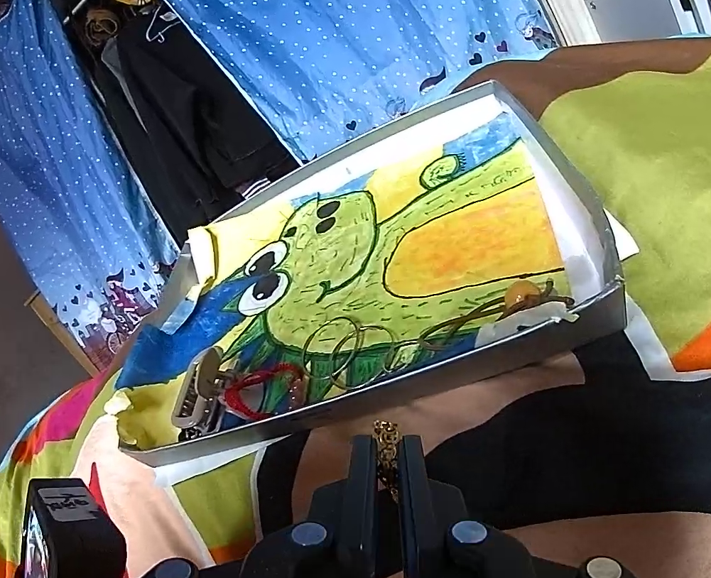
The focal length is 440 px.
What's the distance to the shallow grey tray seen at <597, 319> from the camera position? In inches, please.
6.6 inches

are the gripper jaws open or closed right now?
Nearly closed, on a gold chain

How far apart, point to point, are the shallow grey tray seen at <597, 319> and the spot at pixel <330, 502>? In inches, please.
5.6 inches

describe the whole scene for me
A gripper holds a small gold-coloured chain in front of a shallow grey box on a bed or similar surface with a bold multicoloured cover. The box is lined with a drawing of a green cartoon creature and has a few accessories in it, including thin rings, a red band and a cord with an orange bead. Behind it are blue dotted curtains with dark clothes hanging between them.

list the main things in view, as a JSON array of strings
["gripper jaws", "gold-coloured chain", "shallow grey box", "drawing of a green cartoon creature", "thin metal rings", "red band", "cord with orange bead", "beige-grey clip-like object", "multicoloured cover", "blue dotted curtains", "dark hanging clothes", "clothes hanger"]

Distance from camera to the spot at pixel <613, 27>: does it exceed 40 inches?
no

